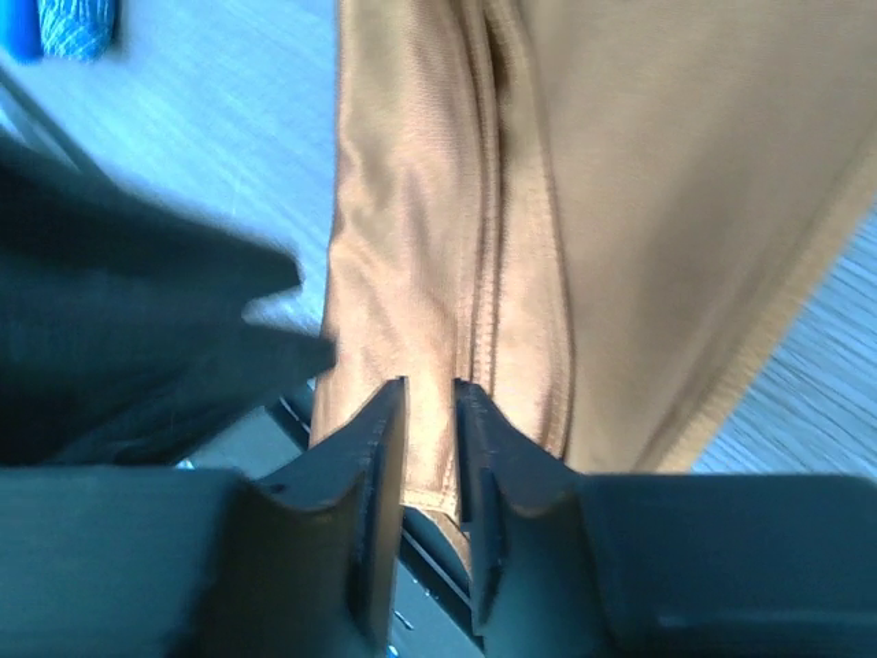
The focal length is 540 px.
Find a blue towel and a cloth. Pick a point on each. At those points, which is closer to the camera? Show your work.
Blue towel: at (74, 26), depth ≈ 29.9 cm
Cloth: at (592, 191), depth ≈ 16.9 cm
Comparison: 16.9 < 29.9
Answer: cloth
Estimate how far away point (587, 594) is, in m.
0.031
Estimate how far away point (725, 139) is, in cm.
14.4
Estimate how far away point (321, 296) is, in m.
0.261
